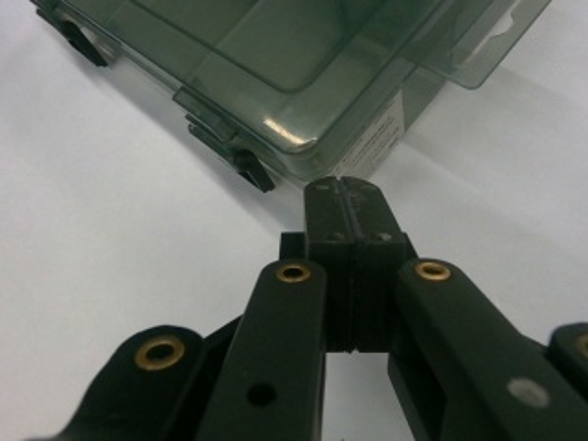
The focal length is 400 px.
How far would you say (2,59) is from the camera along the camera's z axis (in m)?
0.228

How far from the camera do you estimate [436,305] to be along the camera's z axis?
65mm

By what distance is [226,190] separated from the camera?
15.3 cm

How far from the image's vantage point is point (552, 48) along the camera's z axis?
0.136m

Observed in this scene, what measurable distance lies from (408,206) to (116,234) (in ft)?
0.372

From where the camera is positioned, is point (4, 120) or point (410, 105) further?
point (4, 120)

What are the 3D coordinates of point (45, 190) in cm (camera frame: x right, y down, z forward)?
(-11.1, -1.4, 18.2)

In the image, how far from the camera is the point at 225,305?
0.137 meters

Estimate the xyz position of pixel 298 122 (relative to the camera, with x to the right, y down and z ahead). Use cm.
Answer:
(0.1, -2.5, 10.1)

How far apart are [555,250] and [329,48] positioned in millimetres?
87

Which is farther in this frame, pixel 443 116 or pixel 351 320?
pixel 443 116

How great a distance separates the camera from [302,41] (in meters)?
0.111

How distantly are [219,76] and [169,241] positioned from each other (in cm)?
6.7

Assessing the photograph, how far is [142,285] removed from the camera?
150 millimetres

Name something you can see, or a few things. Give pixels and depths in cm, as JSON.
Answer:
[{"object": "box", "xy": [289, 63], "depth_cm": 10.9}]

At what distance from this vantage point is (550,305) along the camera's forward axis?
109mm

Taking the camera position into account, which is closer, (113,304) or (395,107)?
(395,107)

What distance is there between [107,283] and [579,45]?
7.52 inches
